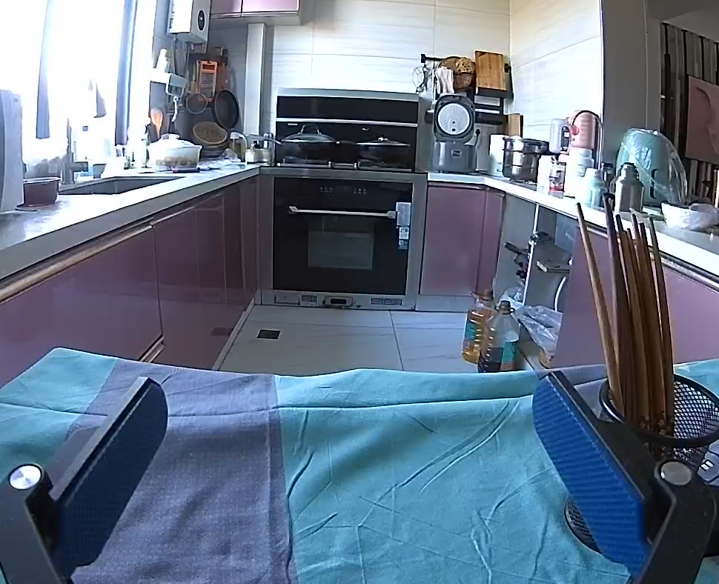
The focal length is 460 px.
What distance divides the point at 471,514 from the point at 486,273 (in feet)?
7.438

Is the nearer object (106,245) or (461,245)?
(106,245)

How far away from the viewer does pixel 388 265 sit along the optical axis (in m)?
2.495

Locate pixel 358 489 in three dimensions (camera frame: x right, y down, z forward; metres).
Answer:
(0.000, 0.134, 0.289)

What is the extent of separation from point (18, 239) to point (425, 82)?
101.77 inches

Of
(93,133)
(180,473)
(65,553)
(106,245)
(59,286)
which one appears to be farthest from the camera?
(93,133)

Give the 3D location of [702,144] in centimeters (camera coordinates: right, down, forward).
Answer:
(274.7, -109.0, 274.0)

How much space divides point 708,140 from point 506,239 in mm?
2348

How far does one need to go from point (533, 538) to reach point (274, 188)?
226.2 cm

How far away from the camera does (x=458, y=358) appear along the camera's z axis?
205.4 centimetres

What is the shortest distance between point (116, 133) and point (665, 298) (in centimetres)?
235.6

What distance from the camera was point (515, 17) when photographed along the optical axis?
242.1 cm

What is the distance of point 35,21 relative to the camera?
1100 mm

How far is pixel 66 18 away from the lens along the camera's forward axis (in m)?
1.286

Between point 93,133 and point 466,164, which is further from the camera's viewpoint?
point 466,164

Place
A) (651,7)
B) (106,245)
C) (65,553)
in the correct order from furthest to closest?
1. (651,7)
2. (106,245)
3. (65,553)

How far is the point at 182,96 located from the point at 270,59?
0.655m

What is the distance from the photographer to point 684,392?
0.797ft

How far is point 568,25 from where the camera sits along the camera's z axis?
1.767m

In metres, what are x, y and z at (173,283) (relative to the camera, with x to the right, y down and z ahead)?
(-0.514, -0.017, 1.193)

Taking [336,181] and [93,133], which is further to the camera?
[336,181]

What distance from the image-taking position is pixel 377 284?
8.302 feet

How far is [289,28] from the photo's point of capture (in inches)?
98.68
